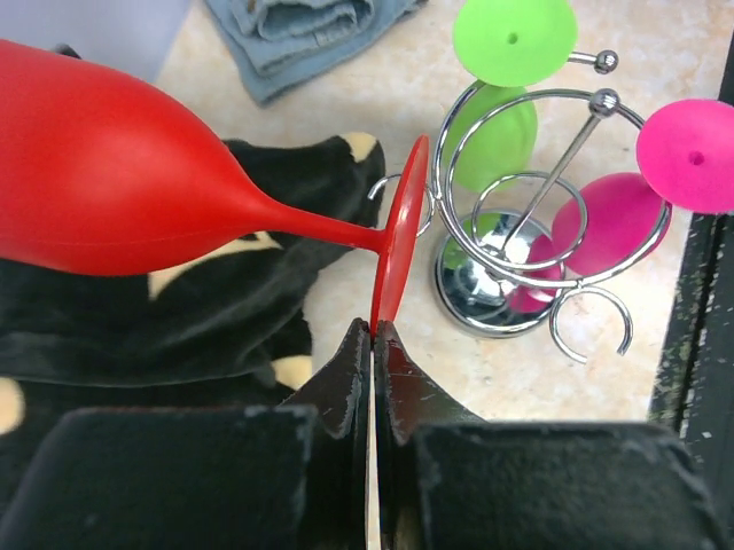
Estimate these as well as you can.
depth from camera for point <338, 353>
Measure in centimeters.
about 11.4 cm
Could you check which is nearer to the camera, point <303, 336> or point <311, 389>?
point <311, 389>
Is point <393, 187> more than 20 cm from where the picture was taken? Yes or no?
yes
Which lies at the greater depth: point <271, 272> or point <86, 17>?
point <86, 17>
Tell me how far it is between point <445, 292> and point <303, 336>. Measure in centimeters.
about 16.6 cm
